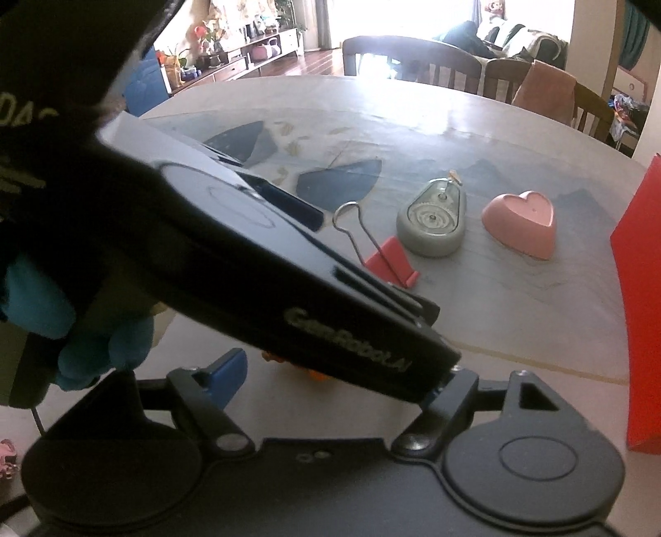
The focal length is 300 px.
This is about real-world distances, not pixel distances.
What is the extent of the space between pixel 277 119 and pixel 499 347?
36.1cm

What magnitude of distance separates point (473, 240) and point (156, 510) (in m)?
0.231

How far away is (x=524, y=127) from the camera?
333mm

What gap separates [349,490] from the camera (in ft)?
0.147

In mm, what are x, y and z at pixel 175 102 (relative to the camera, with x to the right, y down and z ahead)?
(-303, -371, 501)

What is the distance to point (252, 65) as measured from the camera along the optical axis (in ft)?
8.614

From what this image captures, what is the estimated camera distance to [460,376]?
8.6 cm

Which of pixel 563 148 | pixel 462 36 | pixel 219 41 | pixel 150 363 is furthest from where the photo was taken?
pixel 219 41

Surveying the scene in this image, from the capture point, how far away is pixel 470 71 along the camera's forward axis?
612mm

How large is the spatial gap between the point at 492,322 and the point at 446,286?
0.125 feet

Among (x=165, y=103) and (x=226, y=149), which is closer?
(x=226, y=149)

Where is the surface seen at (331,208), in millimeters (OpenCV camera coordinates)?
(7, -58, 238)

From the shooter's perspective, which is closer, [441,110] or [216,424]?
[216,424]

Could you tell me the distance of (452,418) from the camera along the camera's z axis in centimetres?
6.5

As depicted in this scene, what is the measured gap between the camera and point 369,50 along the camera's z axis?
2.394 feet

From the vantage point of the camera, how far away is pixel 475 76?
2.007 ft

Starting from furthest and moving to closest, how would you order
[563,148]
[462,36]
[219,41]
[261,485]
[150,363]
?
[219,41]
[462,36]
[563,148]
[150,363]
[261,485]

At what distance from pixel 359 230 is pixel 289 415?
0.136 metres

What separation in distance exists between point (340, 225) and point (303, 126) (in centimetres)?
18.8

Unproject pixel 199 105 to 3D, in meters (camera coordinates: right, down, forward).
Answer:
(-0.219, -0.316, 0.451)

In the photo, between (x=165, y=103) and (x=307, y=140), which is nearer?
(x=307, y=140)

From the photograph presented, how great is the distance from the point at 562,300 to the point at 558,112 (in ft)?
2.735

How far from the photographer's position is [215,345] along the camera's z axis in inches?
6.96
